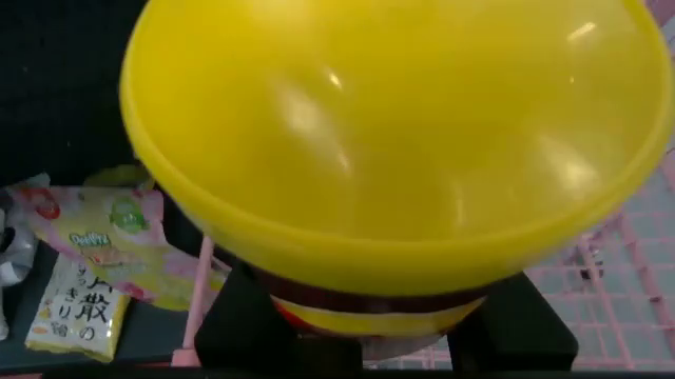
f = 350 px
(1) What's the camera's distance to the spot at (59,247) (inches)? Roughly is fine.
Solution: Close to 14 inches.
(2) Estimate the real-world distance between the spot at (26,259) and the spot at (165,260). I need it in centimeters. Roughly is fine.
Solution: roughly 35 centimeters
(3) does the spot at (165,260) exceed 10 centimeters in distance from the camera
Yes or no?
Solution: yes
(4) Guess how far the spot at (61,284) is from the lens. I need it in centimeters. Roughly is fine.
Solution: The depth is 46 centimeters.
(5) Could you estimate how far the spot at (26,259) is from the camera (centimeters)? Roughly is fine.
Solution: I'd estimate 51 centimeters.
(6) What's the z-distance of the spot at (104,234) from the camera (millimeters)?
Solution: Maybe 310 millimeters.
